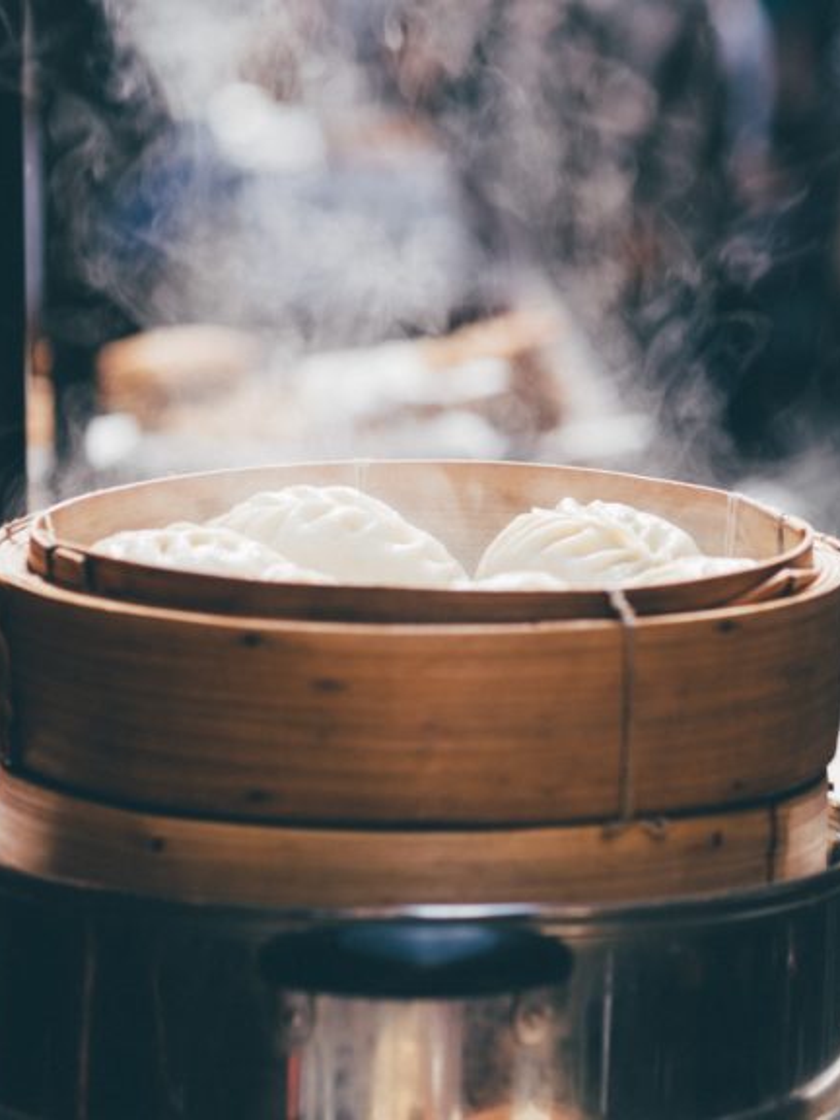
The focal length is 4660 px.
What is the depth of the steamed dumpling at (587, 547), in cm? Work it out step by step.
Endpoints: (486, 547), (699, 553)
Actual size ≈ 8.2 cm
Size in pixels = √((699 − 486)² + (553 − 547)²) = 213 px
Distance from the camera = focal length × actual size / size in pixels = 4660 × 8.2 / 213 = 179.4 cm
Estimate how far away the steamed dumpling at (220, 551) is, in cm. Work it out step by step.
Endpoints: (91, 548), (323, 575)
Actual size ≈ 8.8 cm
Size in pixels = √((323 − 91)² + (575 − 548)²) = 234 px
Distance from the camera = focal length × actual size / size in pixels = 4660 × 8.8 / 234 = 175.2 cm
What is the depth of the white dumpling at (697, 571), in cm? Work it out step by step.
Endpoints: (640, 578), (748, 559)
Actual size ≈ 4.2 cm
Size in pixels = √((748 − 640)² + (578 − 559)²) = 110 px
Distance from the camera = focal length × actual size / size in pixels = 4660 × 4.2 / 110 = 177.9 cm
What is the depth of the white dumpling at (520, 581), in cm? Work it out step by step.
Endpoints: (471, 583), (568, 583)
Actual size ≈ 3.6 cm
Size in pixels = 568 − 471 = 97 px
Distance from the camera = focal length × actual size / size in pixels = 4660 × 3.6 / 97 = 172.9 cm
